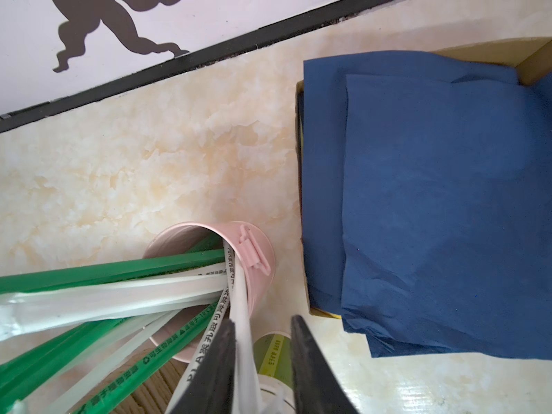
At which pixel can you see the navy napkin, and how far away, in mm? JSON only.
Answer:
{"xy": [459, 197], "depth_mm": 197}

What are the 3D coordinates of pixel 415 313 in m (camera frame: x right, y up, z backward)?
(0.104, -0.075, -0.184)

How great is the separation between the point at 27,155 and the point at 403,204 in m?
0.53

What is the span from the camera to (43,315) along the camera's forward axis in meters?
0.11

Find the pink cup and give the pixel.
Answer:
[219,228]

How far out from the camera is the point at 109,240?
1.032ft

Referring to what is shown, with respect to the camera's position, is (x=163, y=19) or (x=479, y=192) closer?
(x=479, y=192)

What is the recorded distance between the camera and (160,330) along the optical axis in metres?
0.17

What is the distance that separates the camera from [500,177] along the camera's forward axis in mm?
199

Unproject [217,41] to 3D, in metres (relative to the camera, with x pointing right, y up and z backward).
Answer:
(-0.085, 0.225, -0.325)

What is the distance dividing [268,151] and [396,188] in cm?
14.9

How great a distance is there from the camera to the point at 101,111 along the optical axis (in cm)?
32.8

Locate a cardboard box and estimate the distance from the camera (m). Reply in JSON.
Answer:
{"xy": [535, 54], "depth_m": 0.206}

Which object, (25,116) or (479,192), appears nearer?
(479,192)

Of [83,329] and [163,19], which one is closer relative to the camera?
[83,329]

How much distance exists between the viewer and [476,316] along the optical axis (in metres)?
0.18

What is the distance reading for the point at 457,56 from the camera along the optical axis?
21.4 centimetres

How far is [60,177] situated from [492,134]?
20.74 inches

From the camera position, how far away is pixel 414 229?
19.4 centimetres

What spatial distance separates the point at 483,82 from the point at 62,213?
52.4 cm

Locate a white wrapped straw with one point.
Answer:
[240, 297]
